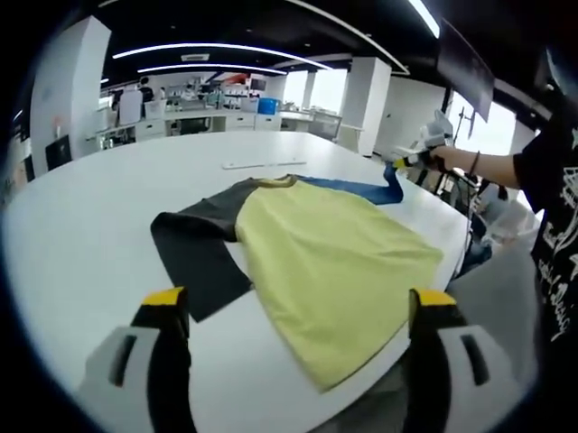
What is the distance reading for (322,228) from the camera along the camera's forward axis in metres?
0.344

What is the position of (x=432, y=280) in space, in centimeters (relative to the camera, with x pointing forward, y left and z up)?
(26.2, -24.4, -12.3)

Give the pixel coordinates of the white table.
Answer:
(90, 225)

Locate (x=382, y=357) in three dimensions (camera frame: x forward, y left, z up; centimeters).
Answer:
(15.2, -9.8, -16.7)

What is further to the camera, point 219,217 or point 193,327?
point 219,217

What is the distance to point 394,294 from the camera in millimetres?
233

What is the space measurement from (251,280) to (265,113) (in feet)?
9.295

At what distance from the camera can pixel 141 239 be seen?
9.22 inches

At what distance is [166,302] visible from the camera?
7.5cm

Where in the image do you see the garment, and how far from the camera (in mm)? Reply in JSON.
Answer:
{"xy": [334, 262], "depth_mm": 278}

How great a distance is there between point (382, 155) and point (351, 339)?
5.474m

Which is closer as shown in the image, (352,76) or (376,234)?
(376,234)

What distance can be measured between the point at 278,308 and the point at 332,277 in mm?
91

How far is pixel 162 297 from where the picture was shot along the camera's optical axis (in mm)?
80

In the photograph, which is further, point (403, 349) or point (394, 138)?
point (394, 138)

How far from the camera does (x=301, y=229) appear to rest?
1.086 ft

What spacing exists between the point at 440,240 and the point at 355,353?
1.248ft

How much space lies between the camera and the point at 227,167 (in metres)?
0.526

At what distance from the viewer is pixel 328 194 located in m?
0.465
